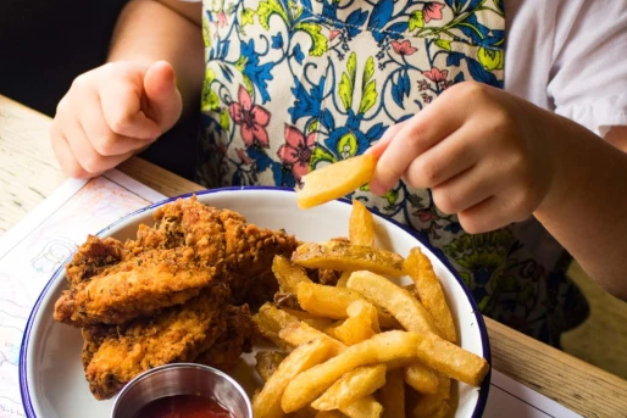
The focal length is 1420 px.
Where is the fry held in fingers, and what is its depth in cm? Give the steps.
Location: (336, 180)
Edge pixels: (297, 199), (376, 161)
Size in pixels = sqrt((376 - 297)**2 + (199 - 161)**2) = 88 px
Actual size ~ 4.3 cm
Distance = focal length * actual size / size in pixels = 1420 * 4.3 / 88 = 69.4 cm
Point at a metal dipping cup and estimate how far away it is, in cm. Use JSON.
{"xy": [170, 386], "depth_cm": 70.0}
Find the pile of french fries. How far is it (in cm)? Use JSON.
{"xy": [345, 383], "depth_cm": 67.2}
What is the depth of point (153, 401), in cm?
69.6
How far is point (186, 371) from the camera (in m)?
0.698
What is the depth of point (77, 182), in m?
0.831
